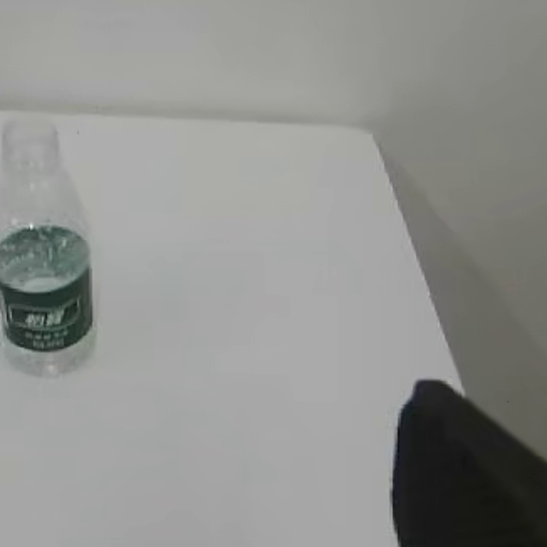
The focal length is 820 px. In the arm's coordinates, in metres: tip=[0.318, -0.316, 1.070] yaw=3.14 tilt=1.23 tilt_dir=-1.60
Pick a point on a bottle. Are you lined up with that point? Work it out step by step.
Bottle: pixel (42, 257)
Where the gripper would land if lowered vertically: below the image
Offset right in the image: about -0.055 m
Offset up in the image: about 0.261 m
Image right, in the arm's axes = (cos(yaw), sin(yaw)) = (cos(3.14), sin(3.14)) = (-1.000, 0.002)
Image up, in the arm's axes = (-sin(yaw), cos(yaw)) = (-0.002, -1.000)
Move = offset right * image right + offset up * image up = -0.055 * (-1.000, 0.002) + 0.261 * (-0.002, -1.000) = (0.054, -0.261) m
Target = tip + move = (0.318, -0.316) + (0.054, -0.261) = (0.372, -0.577) m
Distance to move = sqrt(0.054^2 + (-0.261)^2) = 0.267 m
Lined up (within 0.02 m)? 0.267 >= 0.02, so no
